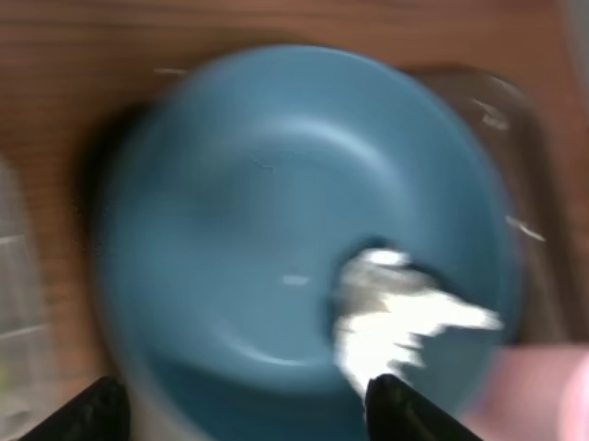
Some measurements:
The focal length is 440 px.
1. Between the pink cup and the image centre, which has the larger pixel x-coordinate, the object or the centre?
the object
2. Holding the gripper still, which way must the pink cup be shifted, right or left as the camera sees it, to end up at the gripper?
left
